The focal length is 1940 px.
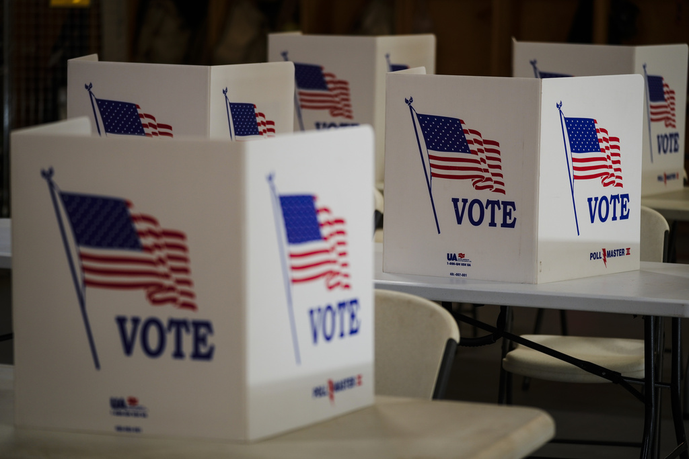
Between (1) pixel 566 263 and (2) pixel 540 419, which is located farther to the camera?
(1) pixel 566 263

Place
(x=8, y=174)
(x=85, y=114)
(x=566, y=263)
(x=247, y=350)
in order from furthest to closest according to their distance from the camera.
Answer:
1. (x=8, y=174)
2. (x=85, y=114)
3. (x=566, y=263)
4. (x=247, y=350)

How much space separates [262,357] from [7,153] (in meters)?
9.03

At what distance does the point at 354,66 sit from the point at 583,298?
3.50 metres

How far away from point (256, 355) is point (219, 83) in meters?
2.61

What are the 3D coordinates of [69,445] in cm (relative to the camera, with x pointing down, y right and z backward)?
(25, -32, -229)

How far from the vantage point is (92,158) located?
2.22 meters

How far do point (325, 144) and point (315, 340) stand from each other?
0.24 metres

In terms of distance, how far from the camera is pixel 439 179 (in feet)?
13.4

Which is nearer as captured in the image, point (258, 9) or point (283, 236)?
point (283, 236)

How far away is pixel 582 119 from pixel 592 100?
2.6 inches

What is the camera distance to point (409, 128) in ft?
13.4

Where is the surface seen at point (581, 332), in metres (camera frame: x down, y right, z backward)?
(0.43, 0.98, -8.02)

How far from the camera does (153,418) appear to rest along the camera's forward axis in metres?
2.29

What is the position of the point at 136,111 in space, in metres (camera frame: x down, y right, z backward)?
(-0.29, -0.51, -4.79)

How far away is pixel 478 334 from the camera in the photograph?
321 inches

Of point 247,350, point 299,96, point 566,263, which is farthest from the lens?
point 299,96

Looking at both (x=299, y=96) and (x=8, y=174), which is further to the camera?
(x=8, y=174)

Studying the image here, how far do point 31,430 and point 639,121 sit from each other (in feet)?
7.41

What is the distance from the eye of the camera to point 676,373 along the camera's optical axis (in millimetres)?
4387

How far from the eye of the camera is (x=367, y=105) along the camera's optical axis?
7.20 m

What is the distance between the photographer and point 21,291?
7.70ft

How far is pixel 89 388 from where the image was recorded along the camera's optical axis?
232cm
